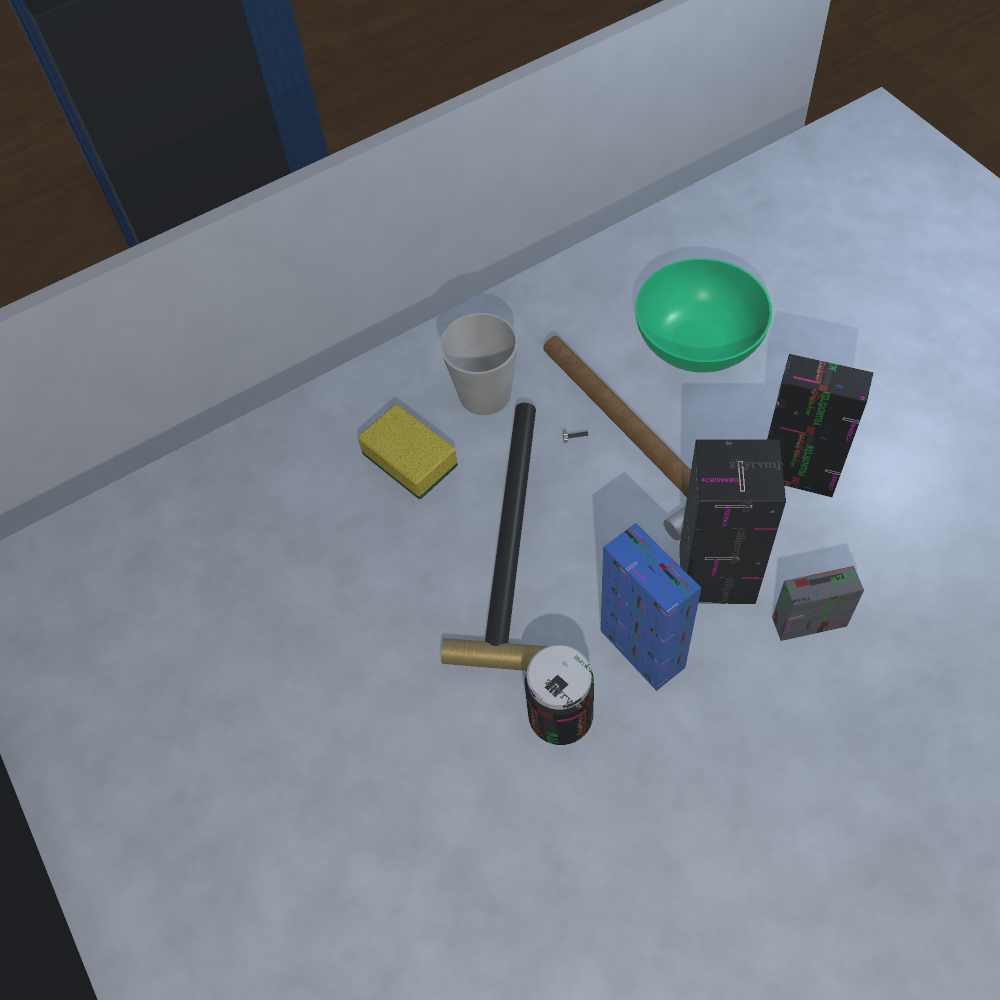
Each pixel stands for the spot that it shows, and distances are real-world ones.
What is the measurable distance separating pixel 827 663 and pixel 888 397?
0.357m

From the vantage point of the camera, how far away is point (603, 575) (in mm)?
1090

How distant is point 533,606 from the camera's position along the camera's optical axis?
4.010 ft

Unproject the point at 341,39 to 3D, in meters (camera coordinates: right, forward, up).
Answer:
(-0.407, 2.898, 1.183)

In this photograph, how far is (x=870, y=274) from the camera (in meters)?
1.437

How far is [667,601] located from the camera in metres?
1.011

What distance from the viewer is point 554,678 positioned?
3.475 ft

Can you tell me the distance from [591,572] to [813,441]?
0.903ft

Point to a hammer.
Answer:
(625,423)

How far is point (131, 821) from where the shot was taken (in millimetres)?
1126

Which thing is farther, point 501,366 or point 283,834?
point 501,366

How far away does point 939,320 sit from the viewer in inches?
54.78

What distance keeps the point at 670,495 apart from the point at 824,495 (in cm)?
17.2

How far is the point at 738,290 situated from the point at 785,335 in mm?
81

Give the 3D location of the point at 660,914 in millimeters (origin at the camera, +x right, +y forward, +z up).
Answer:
(149, 1049, -386)

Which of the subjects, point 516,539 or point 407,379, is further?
point 407,379

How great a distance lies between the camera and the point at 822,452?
3.958ft

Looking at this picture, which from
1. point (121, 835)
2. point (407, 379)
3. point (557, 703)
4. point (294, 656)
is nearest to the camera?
point (557, 703)
